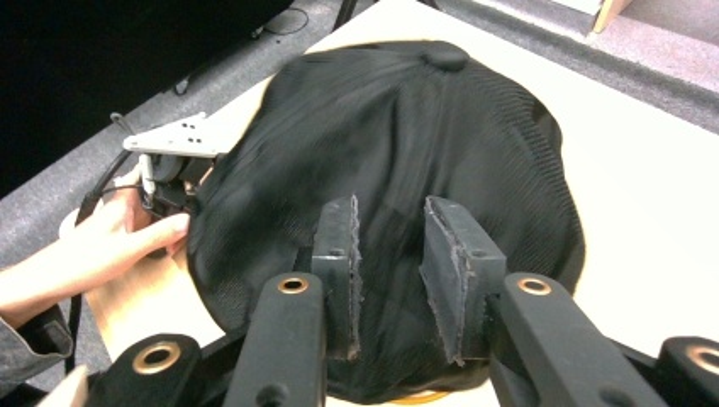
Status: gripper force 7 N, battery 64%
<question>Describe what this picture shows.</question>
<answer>A robot gripper's two dark jaws are held over a black cap on a light-coloured table, while a person's hand holds a device at the left.</answer>
<question>what is distance of the cap at 407,134 to the camera
Give it in inches. Roughly is fine.</question>
<answer>Roughly 5 inches from the viewpoint.</answer>
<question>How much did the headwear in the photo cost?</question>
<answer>The photo can't tell me that.</answer>
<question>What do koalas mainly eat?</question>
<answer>Koalas mainly eat eucalyptus leaves.</answer>
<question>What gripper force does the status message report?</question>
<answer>7 N</answer>
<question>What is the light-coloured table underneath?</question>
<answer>A black cap</answer>
